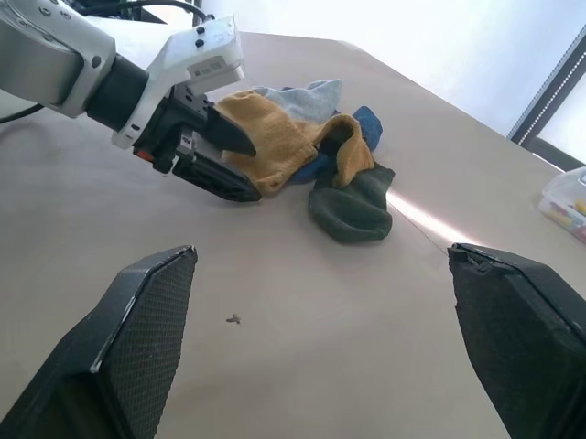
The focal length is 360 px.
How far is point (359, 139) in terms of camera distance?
1.096ft

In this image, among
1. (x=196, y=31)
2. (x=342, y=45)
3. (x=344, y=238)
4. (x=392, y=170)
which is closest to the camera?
(x=196, y=31)

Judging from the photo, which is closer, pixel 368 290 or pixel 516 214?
pixel 368 290

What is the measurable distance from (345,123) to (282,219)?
0.367 feet

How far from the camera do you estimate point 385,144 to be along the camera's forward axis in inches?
18.56

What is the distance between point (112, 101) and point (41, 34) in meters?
0.050

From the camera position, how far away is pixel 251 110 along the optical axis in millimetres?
393

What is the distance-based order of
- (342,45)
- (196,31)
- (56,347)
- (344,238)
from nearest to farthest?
(56,347)
(196,31)
(344,238)
(342,45)

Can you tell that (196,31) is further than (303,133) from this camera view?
No

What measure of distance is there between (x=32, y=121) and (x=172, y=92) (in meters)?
0.168

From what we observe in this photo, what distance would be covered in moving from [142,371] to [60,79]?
0.217 m

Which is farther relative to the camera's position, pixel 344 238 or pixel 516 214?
pixel 516 214

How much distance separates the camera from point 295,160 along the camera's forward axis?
337 mm

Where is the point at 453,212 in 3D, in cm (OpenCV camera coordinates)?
(18.1, -0.6, 38.5)

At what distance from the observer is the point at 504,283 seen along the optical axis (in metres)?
0.072

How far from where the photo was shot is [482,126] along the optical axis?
633 mm

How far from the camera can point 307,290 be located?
25.5 centimetres

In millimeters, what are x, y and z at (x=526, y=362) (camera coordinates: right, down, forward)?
(45, 27, 65)

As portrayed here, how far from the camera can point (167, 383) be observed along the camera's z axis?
7.7 centimetres

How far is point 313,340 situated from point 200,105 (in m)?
0.189

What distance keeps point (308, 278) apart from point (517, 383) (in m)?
0.198

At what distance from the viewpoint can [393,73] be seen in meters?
0.745

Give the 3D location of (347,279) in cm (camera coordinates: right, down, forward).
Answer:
(4.7, 4.6, 27.3)
